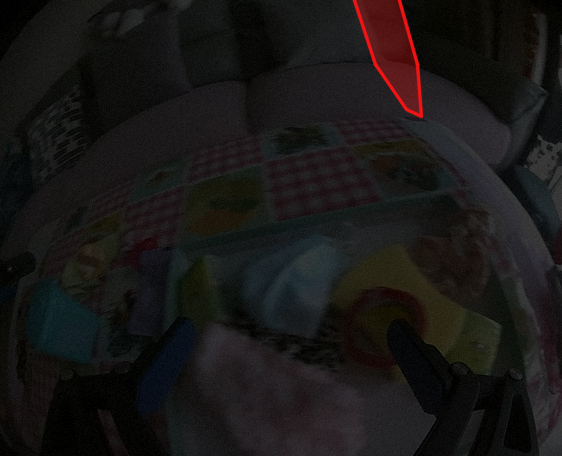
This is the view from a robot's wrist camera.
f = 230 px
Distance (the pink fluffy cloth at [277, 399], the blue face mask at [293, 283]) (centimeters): 7.7
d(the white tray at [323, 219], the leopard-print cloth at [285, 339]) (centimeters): 11.2
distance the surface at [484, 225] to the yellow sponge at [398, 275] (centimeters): 9.9
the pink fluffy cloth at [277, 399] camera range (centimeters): 10.7
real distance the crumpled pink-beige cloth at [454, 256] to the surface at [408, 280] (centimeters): 5.1
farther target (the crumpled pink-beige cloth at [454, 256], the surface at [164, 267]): surface at [164, 267]
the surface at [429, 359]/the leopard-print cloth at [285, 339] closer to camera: surface at [429, 359]
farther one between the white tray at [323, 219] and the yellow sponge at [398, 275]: white tray
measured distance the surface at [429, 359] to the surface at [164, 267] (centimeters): 24.4
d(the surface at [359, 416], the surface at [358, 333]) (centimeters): 7.2
